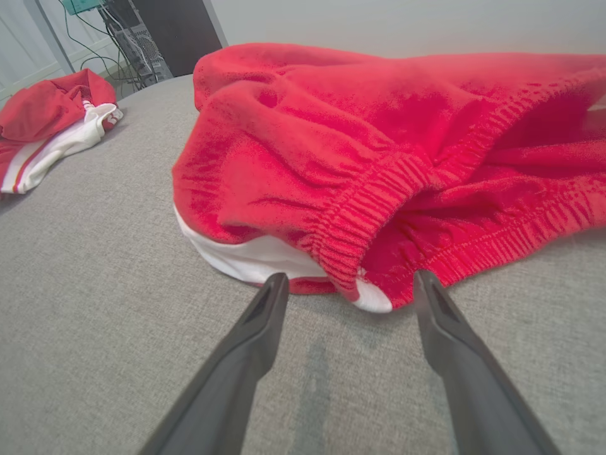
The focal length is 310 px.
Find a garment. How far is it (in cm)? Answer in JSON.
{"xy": [56, 117], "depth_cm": 31.3}
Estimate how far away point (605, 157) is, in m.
0.13
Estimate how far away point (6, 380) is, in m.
0.17
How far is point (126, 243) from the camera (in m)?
0.19
